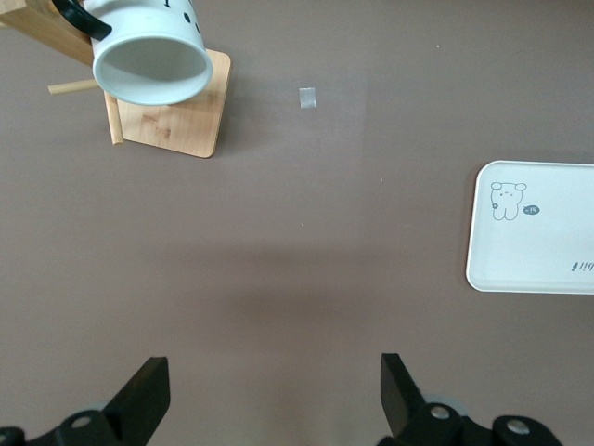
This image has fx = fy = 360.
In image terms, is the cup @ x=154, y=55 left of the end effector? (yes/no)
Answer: yes
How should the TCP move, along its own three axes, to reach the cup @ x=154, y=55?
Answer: left: 121 mm, up: 202 mm, forward: 176 mm
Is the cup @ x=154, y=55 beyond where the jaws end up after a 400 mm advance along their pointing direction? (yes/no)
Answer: no
